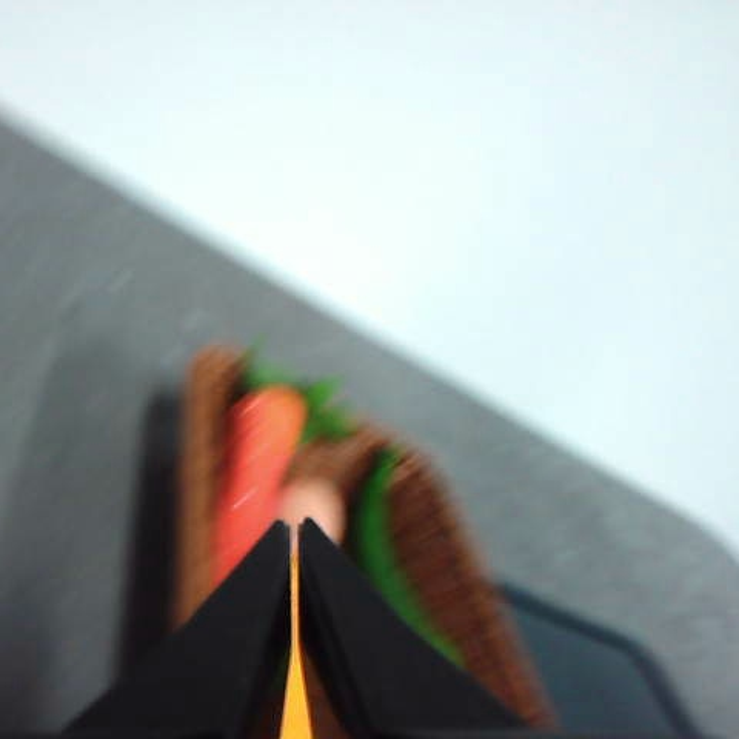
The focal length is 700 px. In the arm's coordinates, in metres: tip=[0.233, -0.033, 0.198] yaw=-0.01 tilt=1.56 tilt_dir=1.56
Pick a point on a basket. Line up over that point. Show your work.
Basket: pixel (439, 555)
Spot straight below the gripper: below the picture
Gap right in the picture ≈ 0.170 m
Gap up in the picture ≈ 0.252 m
Picture right, in the arm's axes = (cos(yaw), sin(yaw)) = (cos(-0.01), sin(-0.01)) = (1.000, -0.010)
Picture up, in the arm's axes = (-sin(yaw), cos(yaw)) = (0.010, 1.000)
Move = gap right · picture right + gap up · picture up = 0.170 · (1.000, -0.010) + 0.252 · (0.010, 1.000) = (0.173, 0.250) m
Goal = tip + move = (0.233, -0.033) + (0.173, 0.250) = (0.406, 0.217) m
Length of the move = √(0.173² + 0.250²) = 0.304 m
Lined up before the move (within 0.02 m)? 0.304 ≥ 0.02, so no
